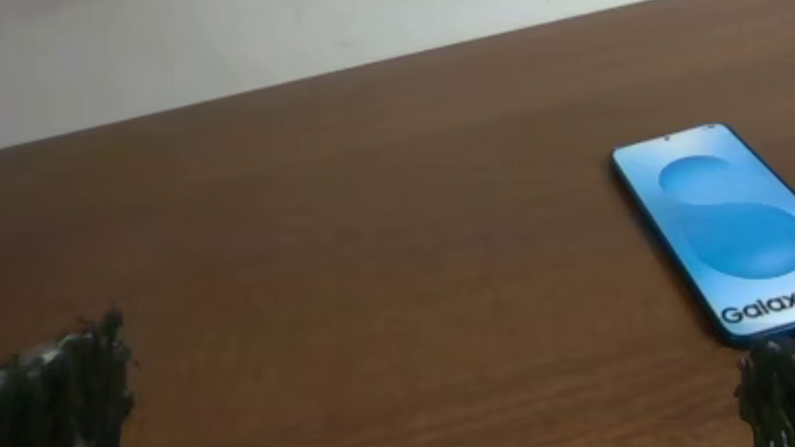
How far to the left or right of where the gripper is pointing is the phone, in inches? 6.0 inches right or so.
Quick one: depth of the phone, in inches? That's 12.0 inches.
